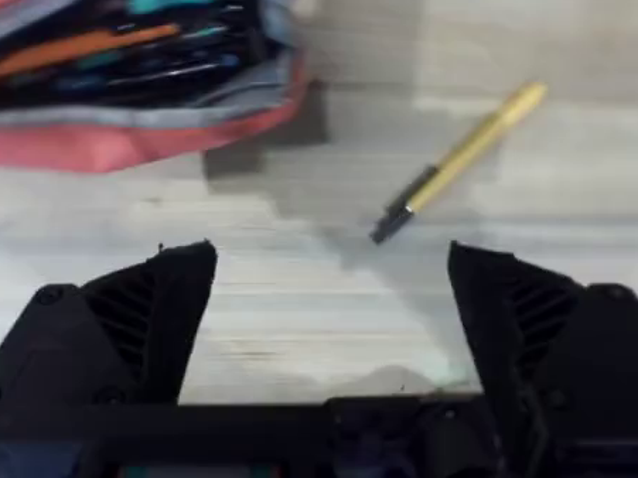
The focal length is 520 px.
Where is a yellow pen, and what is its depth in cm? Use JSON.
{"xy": [460, 160], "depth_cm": 33.3}
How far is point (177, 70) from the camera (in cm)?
27.0
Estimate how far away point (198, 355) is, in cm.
38.8
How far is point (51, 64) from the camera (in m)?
0.258
